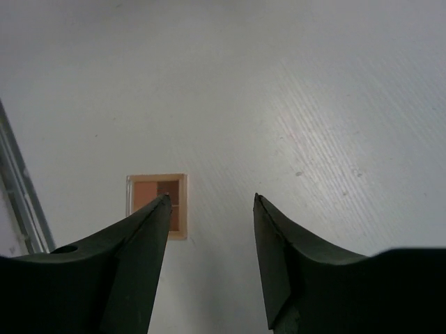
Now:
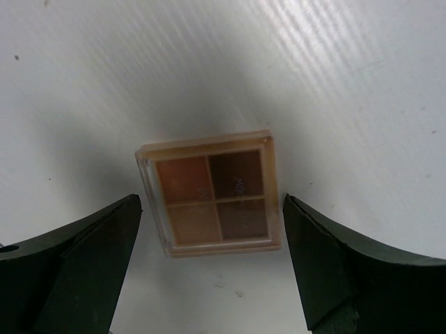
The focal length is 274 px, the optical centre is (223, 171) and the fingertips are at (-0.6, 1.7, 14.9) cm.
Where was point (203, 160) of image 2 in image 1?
[154, 183]
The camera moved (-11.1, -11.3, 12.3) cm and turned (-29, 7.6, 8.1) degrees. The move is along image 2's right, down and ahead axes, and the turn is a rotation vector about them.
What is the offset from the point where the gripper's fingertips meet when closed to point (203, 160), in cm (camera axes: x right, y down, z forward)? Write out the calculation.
In image 1: (154, 183)
Lens distortion: small
Without the rotation = (154, 183) rotated by (29, -7.6, -8.1) degrees = (95, 47)
Shift in y = 47 - 160 = -113 px
Pixels from centre = 47 - 171 = -124 px
Depth = (focal length * move down - pixels from centre * move ahead) / shift = (274 * (-11.3) - (-124) * 12.3) / (-113) = (-3096.2 - (-1525.2)) / (-113) = -1571 / (-113) = 13.9 cm
Right of the camera = (x - centre x) * depth / focal length = (203 - 223) * 13.9 / 274 = -1.0 cm
Down from the camera = (y - centre y) * depth / focal length = (160 - 171) * 13.9 / 274 = -0.6 cm
Offset = (right, down, depth) - fingertips = (-1.0, -0.6, 13.9) - (-0.6, 1.7, 14.9) = (-0.4, -2.3, -1.0) cm
Would the fingertips close on that exact spot? no
